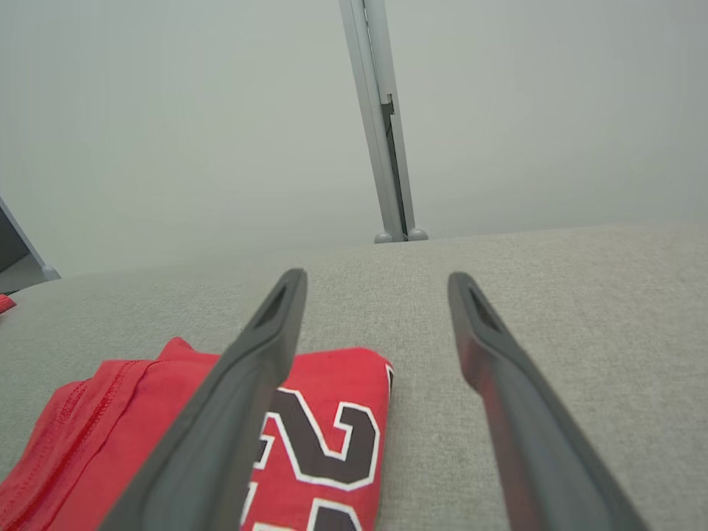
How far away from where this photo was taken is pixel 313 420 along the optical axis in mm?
184

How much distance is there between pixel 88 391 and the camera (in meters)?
0.228

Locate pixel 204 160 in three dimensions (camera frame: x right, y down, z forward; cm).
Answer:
(-30.2, -21.4, 74.8)

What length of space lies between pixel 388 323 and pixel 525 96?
18.98 inches

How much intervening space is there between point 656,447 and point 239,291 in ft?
1.198

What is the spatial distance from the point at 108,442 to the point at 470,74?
0.626 meters

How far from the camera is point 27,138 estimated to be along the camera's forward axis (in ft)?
2.694

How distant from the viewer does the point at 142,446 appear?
0.196m

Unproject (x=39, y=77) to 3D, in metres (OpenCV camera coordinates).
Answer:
(-0.634, -0.378, 0.736)

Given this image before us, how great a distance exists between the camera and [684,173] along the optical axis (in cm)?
54.7

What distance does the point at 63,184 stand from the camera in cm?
86.8

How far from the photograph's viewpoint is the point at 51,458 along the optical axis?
20.3 cm

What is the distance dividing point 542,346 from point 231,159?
0.676 metres

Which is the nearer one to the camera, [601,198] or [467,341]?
[467,341]

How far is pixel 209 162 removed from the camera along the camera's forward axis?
74.7 cm

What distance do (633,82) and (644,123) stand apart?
68 millimetres

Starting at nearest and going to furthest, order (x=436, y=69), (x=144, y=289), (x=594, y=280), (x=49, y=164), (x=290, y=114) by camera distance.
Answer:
1. (x=594, y=280)
2. (x=144, y=289)
3. (x=436, y=69)
4. (x=290, y=114)
5. (x=49, y=164)

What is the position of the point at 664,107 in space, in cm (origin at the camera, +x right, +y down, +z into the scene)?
(48.3, -24.8, 50.8)

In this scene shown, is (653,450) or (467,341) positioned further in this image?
(653,450)

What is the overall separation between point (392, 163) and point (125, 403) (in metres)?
0.573

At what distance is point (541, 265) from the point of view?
320mm

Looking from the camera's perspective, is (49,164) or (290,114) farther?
(49,164)

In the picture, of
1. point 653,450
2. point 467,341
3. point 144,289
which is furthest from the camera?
point 144,289
